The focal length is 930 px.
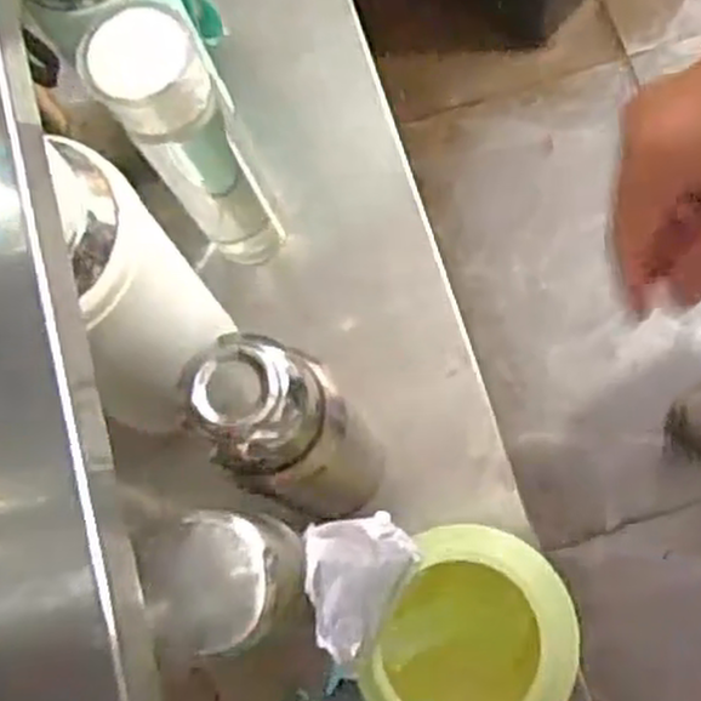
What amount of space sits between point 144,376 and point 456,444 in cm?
20.7

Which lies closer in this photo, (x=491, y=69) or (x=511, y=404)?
(x=511, y=404)

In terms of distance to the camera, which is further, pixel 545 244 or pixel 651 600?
pixel 545 244

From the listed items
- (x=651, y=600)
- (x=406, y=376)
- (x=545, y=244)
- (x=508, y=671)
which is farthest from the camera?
(x=545, y=244)

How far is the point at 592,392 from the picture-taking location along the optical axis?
1.088m

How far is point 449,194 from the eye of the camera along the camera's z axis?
1189 mm

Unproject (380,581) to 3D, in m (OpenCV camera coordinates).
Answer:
(0.014, 0.100, 0.407)

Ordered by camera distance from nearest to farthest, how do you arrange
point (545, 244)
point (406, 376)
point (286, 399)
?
point (286, 399)
point (406, 376)
point (545, 244)

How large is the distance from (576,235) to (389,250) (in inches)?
21.43

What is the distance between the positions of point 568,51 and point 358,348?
81.0cm

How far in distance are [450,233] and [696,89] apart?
79.8cm

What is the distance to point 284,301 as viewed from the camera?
67.2 centimetres

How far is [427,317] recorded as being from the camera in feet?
2.145

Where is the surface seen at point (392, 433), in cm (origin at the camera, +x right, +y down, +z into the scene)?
(2.9, 5.4, 61.1)

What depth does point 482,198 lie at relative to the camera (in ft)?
3.896

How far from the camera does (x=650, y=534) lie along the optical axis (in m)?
1.068

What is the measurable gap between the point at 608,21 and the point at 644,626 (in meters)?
0.811

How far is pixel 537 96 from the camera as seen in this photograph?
4.123 ft

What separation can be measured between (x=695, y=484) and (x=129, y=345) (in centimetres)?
78.5

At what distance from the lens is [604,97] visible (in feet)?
4.034

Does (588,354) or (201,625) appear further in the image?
(588,354)

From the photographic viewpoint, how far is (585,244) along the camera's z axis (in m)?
1.159

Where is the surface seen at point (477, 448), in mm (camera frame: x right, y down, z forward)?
(84, 64, 608)
